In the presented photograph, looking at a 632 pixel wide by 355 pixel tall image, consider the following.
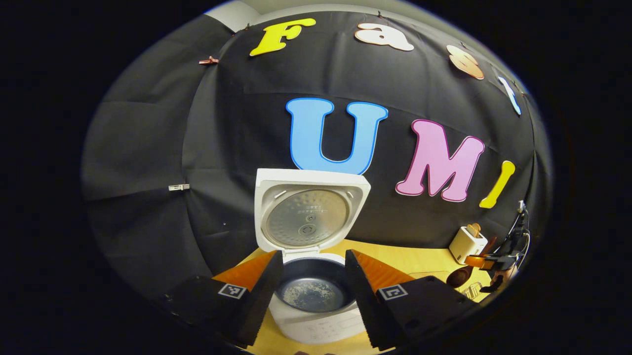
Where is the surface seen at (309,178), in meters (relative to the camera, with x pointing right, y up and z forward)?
(-0.011, 0.009, 0.276)

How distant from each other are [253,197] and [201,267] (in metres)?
0.544

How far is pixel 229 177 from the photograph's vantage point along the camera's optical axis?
0.665 m

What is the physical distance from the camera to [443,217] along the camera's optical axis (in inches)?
19.59

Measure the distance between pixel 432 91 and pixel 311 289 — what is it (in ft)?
2.647

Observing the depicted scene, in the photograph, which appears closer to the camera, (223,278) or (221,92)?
(223,278)

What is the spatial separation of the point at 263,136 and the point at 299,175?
375mm

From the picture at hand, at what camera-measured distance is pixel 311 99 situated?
1.514ft

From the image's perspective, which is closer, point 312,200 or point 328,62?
point 312,200

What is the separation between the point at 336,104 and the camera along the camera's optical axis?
17.75 inches

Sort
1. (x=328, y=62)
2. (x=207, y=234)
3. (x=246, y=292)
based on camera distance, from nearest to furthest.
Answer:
1. (x=246, y=292)
2. (x=328, y=62)
3. (x=207, y=234)

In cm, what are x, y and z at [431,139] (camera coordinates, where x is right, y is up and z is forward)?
(38.1, 16.2, 40.1)

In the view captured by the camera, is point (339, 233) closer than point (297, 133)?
Yes

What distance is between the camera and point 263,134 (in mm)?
554

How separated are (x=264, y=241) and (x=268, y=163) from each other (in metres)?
0.365

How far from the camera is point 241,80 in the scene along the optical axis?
18.86 inches

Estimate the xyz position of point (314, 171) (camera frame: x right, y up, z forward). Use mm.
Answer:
(-2, 24, 302)

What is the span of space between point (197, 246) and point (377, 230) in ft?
2.794

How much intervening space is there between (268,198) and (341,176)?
0.494 ft

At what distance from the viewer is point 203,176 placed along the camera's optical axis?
1.937ft

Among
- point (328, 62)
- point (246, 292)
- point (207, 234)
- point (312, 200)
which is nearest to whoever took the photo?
point (246, 292)

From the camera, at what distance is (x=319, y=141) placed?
0.511 m

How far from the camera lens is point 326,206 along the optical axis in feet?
1.118
